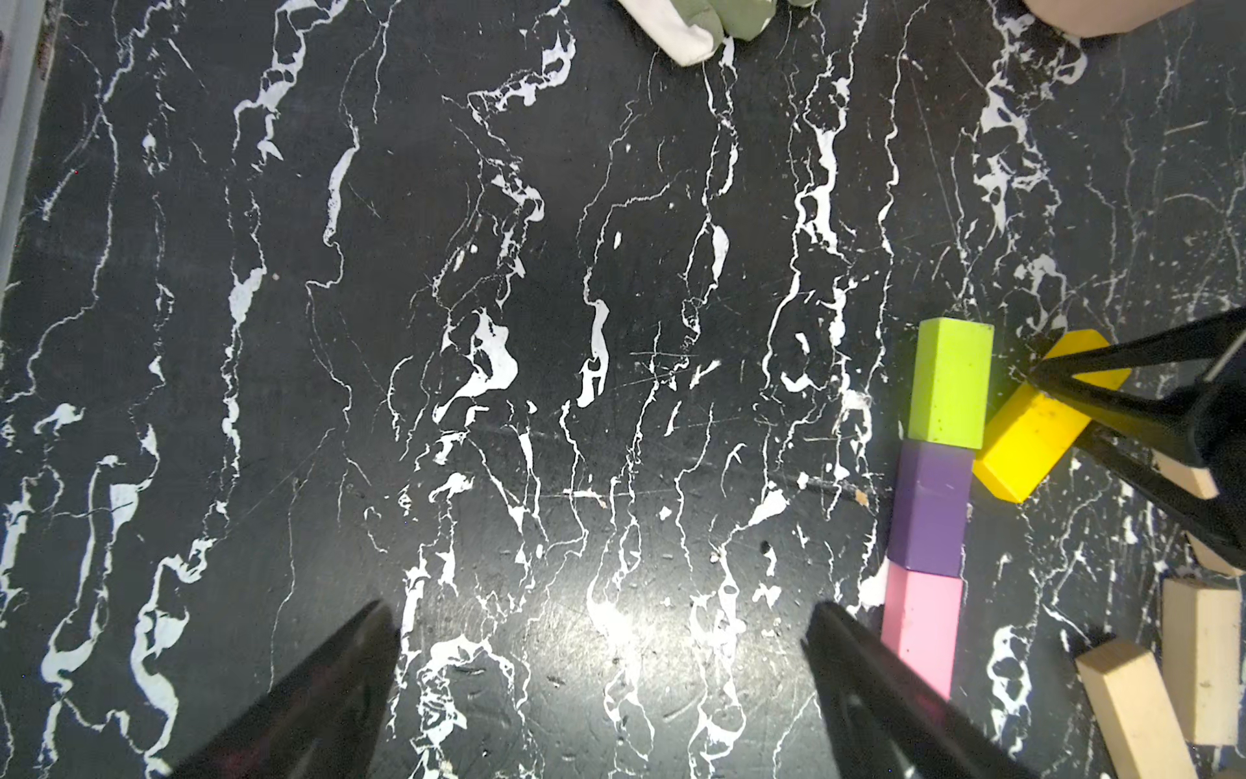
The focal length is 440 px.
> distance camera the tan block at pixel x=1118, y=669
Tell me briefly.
About 8.7 inches from the camera.
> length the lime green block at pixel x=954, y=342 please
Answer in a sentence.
I'd put the lime green block at pixel x=954, y=342 at 2.3 inches.
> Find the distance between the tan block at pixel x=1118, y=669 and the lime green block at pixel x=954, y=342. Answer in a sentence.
The distance is about 7.0 inches.
